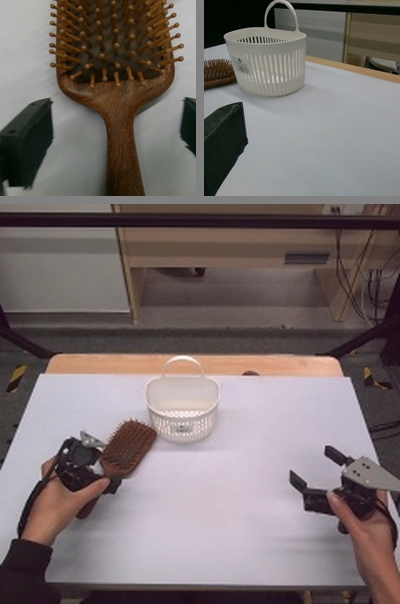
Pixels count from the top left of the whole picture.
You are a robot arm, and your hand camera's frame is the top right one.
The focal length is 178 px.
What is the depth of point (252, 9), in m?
1.46
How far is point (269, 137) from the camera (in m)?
0.24
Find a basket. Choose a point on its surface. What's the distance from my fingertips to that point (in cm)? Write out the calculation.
Where the fingertips would meet: at (323, 108), depth ≈ 11.2 cm
Basket: at (268, 64), depth ≈ 29.4 cm
Forward = object depth - fingertip depth = 29.4 - 11.2 = 18.2 cm
Right of the fingertips ≈ -7.8 cm
Down from the fingertips ≈ -6.1 cm
Straight-line distance = √(forward² + right² + down²) = √(18.2² + (-7.8)² + (-6.1)²) = 20.7 cm
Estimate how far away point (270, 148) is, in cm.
22.2
